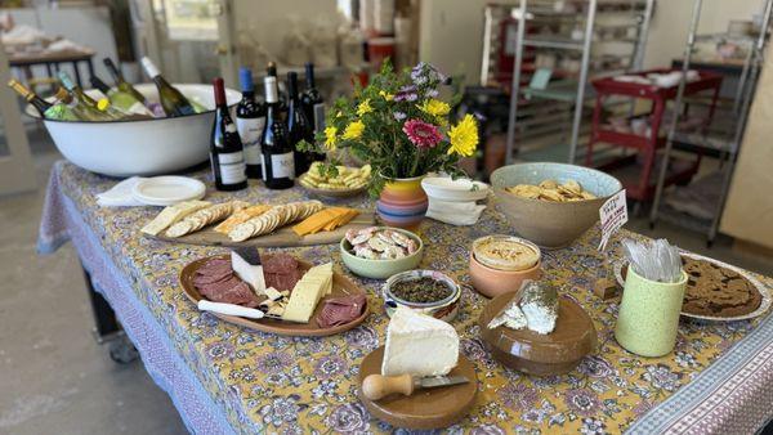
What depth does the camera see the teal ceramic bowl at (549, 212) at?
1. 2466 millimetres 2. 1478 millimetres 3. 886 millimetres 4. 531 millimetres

2

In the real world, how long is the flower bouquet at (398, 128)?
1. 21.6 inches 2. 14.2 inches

2

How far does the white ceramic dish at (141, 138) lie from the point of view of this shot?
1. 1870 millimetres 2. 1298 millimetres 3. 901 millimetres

1

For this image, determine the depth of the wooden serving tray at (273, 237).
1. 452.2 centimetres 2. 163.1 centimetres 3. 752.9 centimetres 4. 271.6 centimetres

2

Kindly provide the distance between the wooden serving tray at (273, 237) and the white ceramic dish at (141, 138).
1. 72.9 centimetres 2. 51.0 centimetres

2

